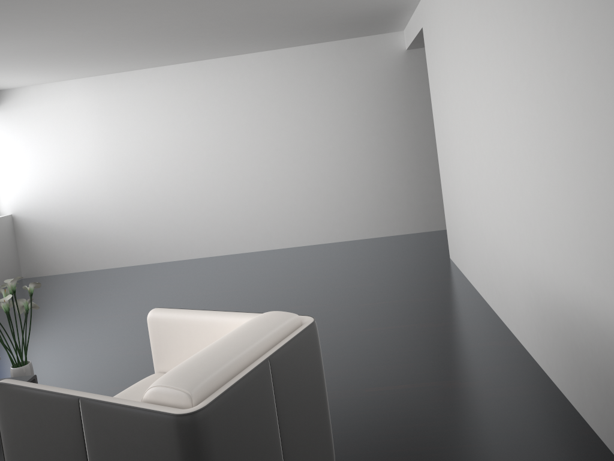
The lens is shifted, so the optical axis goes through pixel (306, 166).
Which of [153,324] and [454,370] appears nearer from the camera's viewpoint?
[153,324]

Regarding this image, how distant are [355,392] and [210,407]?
150 centimetres

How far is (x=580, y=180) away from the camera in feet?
6.54

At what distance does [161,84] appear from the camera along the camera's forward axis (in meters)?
6.73

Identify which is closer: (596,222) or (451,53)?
(596,222)

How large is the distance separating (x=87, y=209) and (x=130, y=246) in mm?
737

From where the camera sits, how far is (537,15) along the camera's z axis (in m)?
2.21

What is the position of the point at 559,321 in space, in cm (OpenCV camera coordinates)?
(115, 70, 241)

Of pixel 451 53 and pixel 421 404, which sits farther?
pixel 451 53

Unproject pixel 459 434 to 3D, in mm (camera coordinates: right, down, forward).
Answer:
(657, 1149, 2272)

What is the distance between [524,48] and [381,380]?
1.84 metres

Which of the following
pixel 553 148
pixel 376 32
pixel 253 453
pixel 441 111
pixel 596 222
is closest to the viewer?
pixel 253 453

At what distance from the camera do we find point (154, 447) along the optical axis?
1.45 m

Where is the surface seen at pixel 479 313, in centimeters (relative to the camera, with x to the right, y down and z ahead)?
(119, 101, 364)

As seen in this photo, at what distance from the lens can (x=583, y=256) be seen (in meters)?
2.06

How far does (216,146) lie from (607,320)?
17.6 feet

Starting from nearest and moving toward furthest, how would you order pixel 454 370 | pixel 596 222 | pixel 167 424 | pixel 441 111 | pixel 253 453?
pixel 167 424
pixel 253 453
pixel 596 222
pixel 454 370
pixel 441 111

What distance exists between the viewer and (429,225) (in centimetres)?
659

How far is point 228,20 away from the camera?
4.80 meters

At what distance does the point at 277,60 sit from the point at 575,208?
4974mm

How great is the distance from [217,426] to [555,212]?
5.40 feet

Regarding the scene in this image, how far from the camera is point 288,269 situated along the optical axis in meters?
5.62

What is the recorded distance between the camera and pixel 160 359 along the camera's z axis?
7.91 feet
